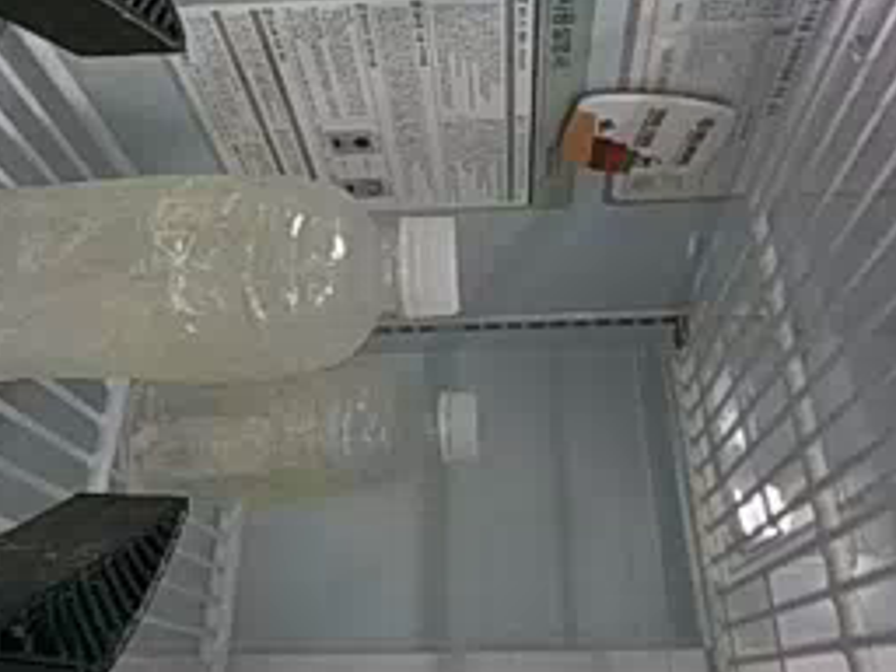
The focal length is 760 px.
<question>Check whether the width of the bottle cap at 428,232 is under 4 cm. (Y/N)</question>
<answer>Y</answer>
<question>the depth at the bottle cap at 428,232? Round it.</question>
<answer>~23 cm</answer>
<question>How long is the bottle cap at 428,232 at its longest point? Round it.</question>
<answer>~3 cm</answer>
